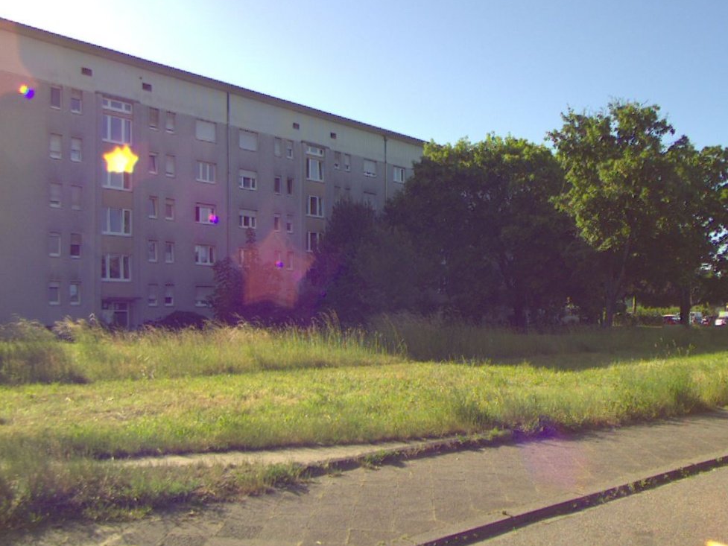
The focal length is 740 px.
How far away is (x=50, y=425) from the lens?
24.6 feet

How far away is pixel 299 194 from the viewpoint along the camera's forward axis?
5517 centimetres

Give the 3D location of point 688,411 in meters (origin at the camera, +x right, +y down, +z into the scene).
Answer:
(4.71, 1.95, 10.80)

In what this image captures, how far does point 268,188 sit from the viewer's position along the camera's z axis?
5290 centimetres

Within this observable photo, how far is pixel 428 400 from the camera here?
8977 mm

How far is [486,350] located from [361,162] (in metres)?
41.5

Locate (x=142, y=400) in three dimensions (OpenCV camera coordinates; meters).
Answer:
(-2.95, 1.63, 9.72)

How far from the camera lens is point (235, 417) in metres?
8.28

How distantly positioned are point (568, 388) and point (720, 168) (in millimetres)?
61239

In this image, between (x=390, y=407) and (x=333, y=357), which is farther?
(x=333, y=357)

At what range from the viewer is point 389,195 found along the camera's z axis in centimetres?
5631

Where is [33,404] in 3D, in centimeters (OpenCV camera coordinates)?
(-416, 160, 917)

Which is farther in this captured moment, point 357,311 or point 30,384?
point 357,311

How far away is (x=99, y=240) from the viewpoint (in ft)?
140

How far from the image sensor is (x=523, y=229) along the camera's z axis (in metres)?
46.1

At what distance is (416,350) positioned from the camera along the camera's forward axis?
782 inches

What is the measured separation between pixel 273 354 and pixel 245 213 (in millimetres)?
36113

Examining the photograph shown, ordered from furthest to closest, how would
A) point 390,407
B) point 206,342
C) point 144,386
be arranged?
1. point 206,342
2. point 144,386
3. point 390,407

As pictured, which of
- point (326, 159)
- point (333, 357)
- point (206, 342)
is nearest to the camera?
point (206, 342)

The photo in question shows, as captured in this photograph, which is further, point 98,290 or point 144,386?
point 98,290

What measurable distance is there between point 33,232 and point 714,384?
3679cm

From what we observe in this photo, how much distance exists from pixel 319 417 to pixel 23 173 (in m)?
36.7

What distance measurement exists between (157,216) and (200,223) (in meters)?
3.17
